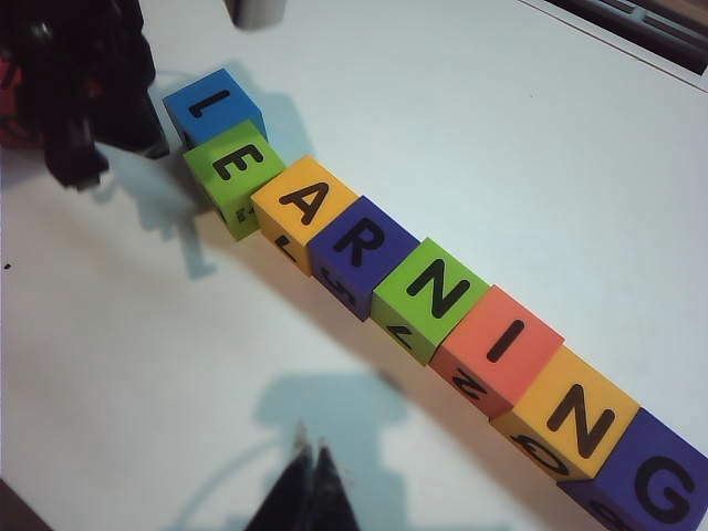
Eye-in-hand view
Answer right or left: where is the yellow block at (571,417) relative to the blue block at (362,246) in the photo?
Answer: right
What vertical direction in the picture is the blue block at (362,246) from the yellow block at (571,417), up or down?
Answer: up
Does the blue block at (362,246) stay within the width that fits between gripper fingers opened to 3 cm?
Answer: no
